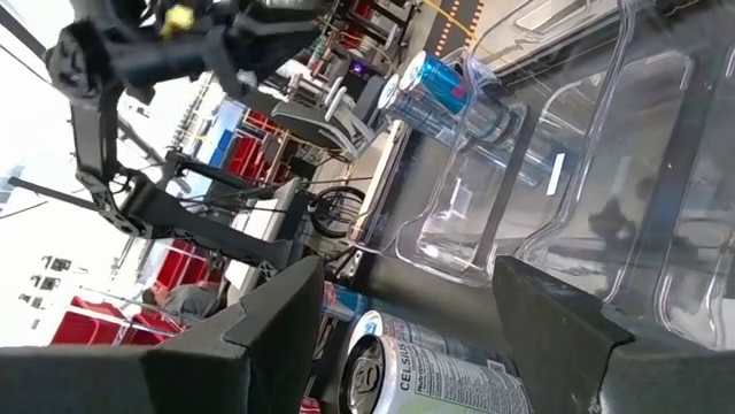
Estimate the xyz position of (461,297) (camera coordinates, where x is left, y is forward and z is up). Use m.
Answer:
(-0.100, 0.421, -0.099)

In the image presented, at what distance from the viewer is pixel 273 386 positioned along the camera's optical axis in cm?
7.3

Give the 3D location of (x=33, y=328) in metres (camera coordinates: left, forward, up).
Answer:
(1.734, 1.891, -0.607)

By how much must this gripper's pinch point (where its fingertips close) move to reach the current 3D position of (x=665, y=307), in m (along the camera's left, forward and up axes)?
(-0.174, 0.123, -0.043)

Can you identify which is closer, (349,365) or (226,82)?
(349,365)

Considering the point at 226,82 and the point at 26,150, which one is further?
the point at 26,150

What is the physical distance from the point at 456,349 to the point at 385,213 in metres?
0.440

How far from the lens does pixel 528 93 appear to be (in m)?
0.457

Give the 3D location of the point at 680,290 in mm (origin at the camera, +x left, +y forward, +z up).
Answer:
(-191, 229, -50)

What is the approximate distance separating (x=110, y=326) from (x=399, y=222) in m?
2.022

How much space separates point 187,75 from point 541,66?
407 millimetres

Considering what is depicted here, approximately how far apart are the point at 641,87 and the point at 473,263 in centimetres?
22.8

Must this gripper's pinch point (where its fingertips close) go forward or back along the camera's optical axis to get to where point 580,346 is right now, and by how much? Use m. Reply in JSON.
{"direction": "back", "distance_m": 0.039}

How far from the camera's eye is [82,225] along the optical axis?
3938 mm

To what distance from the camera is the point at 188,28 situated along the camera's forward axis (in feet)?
1.172

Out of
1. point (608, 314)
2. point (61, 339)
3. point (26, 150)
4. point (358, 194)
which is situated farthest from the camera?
point (26, 150)

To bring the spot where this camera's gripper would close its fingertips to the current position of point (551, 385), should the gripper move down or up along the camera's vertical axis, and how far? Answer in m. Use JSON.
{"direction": "down", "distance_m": 0.019}

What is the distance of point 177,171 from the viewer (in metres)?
1.302

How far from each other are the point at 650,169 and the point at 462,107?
21.9 cm

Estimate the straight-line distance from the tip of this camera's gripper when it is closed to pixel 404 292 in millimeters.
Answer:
444

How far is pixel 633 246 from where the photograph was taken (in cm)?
26.6

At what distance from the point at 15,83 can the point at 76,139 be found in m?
3.104

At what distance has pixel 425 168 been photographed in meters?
0.650

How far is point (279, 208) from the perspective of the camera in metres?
1.095

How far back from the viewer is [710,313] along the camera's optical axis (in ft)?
0.695

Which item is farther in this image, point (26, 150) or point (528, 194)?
point (26, 150)

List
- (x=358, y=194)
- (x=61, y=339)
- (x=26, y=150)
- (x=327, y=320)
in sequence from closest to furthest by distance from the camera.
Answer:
(x=327, y=320) < (x=358, y=194) < (x=61, y=339) < (x=26, y=150)
